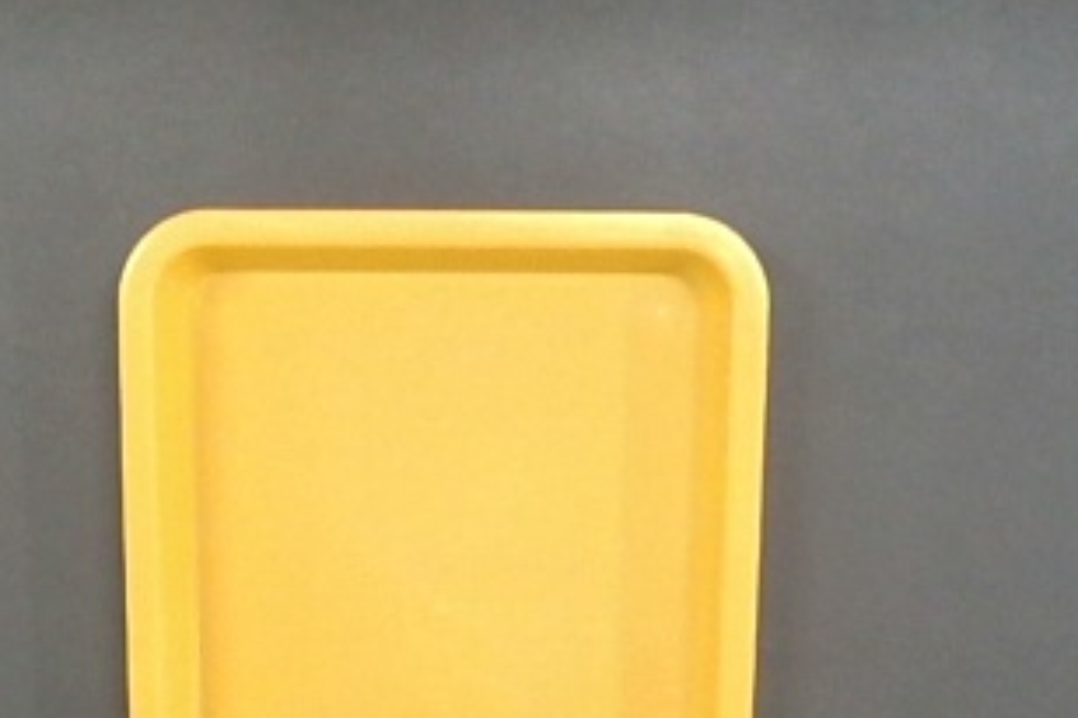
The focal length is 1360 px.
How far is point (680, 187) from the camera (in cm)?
57.2
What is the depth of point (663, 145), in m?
0.570
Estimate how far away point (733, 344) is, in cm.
55.3
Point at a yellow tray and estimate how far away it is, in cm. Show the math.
Pixel: (442, 597)
Edges: (124, 602), (757, 602)
Apparent size = 757 - 124 = 633 px
Actual size: about 26.9 cm
Depth = focal length * actual size / apparent size = 1360 * 26.9 / 633 = 57.8 cm
